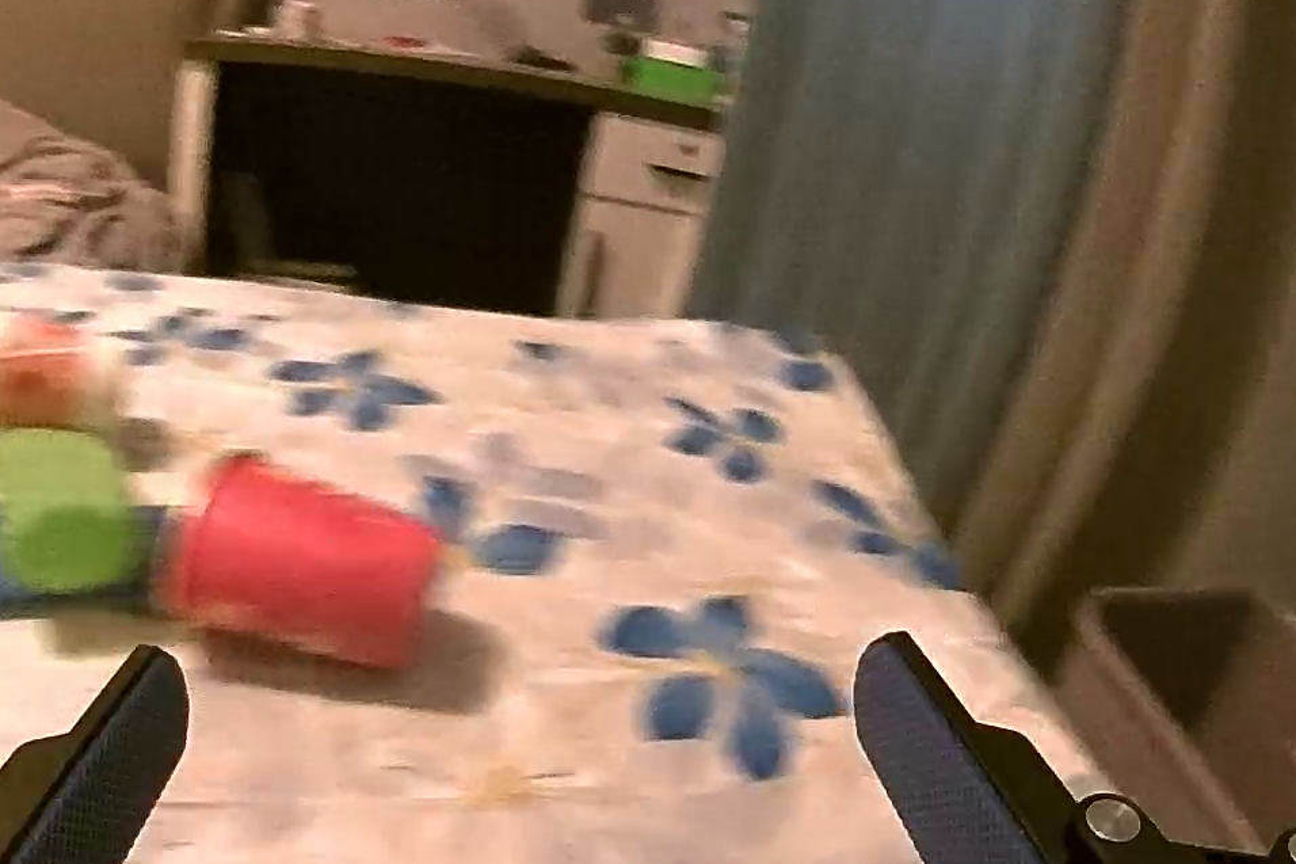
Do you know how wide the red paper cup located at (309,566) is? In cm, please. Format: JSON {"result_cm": 5.6}
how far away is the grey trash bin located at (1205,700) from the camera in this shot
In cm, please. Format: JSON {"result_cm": 38.2}
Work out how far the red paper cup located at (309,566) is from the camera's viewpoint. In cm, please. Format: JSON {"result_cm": 26.1}
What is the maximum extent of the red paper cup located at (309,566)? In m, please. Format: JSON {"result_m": 0.085}
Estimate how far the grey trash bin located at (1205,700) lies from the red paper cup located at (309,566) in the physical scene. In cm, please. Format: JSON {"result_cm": 54.8}
